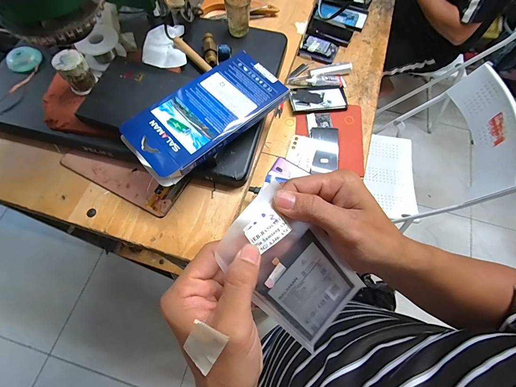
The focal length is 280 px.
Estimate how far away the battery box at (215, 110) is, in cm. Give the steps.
Endpoints: (140, 162), (265, 68)
Physical size: about 17.8 cm
Apparent size = sqrt((265 - 140)^2 + (162 - 68)^2) = 156 px
Depth = focal length * physical size / apparent size = 280 * 17.8 / 156 = 31.9 cm
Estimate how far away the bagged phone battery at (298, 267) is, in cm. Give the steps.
Endpoints: (239, 215), (337, 316)
Physical size: about 11.9 cm
Apparent size = sqrt((337 - 239)^2 + (316 - 215)^2) = 141 px
Depth = focal length * physical size / apparent size = 280 * 11.9 / 141 = 23.6 cm
